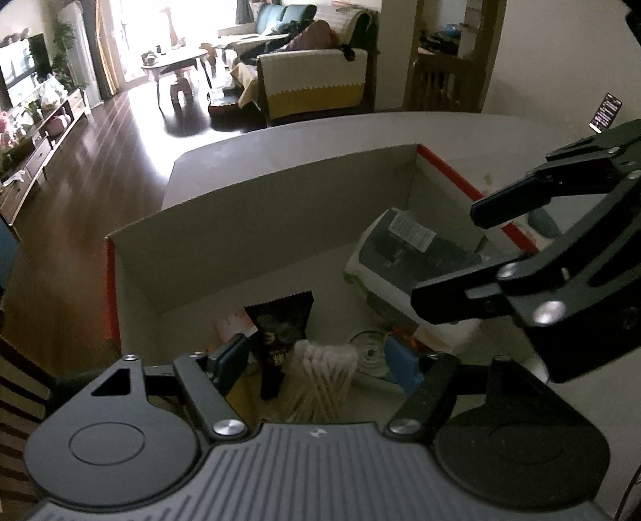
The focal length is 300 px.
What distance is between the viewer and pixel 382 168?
0.252m

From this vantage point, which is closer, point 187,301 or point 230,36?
point 187,301

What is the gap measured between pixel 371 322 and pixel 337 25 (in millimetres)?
2095

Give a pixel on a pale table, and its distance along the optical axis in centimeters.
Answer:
(321,132), 46.5 centimeters

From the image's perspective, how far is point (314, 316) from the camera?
0.258 metres

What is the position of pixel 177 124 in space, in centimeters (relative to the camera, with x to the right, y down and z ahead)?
(-118.7, -122.2, 213.3)

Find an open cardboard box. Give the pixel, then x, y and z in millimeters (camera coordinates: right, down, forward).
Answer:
(257, 209), at (-48, -47, 230)

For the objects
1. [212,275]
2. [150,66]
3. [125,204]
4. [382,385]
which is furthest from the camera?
[150,66]

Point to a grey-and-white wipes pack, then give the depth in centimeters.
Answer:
[405, 257], 20.9 centimeters

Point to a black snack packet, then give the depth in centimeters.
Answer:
(283, 321), 22.5 centimeters

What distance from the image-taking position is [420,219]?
28.7 centimetres

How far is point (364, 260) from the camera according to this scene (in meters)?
0.222

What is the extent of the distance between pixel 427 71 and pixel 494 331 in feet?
3.576

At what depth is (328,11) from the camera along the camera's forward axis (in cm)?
158.9

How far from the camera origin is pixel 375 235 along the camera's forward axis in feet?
0.722

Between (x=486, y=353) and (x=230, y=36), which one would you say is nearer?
(x=486, y=353)

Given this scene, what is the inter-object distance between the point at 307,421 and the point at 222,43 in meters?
3.906

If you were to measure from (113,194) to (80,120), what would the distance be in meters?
2.374

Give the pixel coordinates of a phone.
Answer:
(605, 112)

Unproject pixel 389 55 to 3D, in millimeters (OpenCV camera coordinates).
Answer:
(483, -1471, 1660)

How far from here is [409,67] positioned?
69.45 inches

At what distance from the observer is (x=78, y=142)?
2130 millimetres
